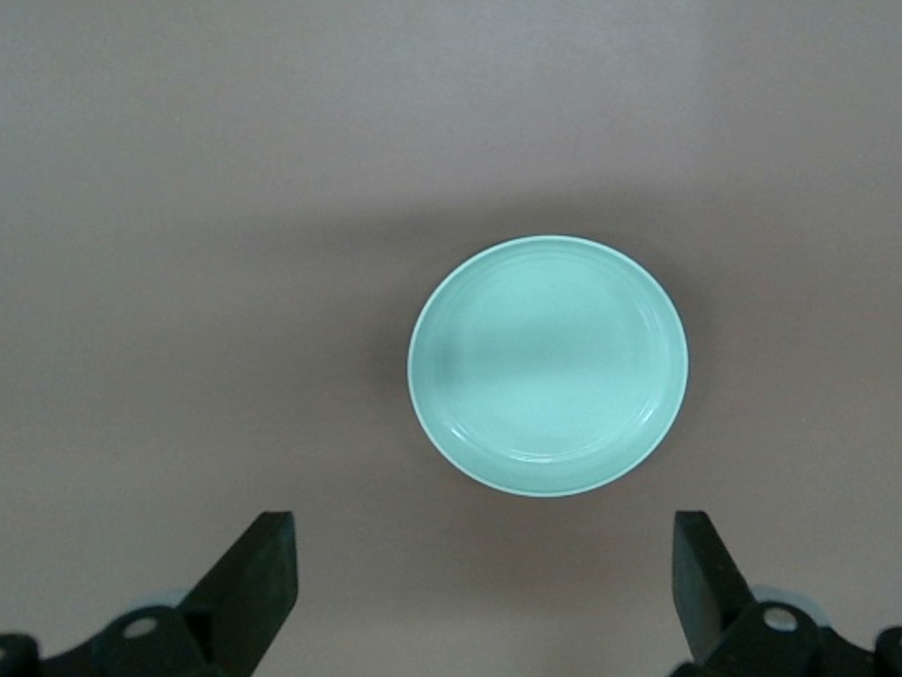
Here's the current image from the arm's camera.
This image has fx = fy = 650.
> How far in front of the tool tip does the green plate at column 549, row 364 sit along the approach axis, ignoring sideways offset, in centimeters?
31.3 cm
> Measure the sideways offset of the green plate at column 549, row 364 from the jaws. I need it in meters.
right: 0.026 m
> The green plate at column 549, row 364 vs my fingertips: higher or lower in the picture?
higher
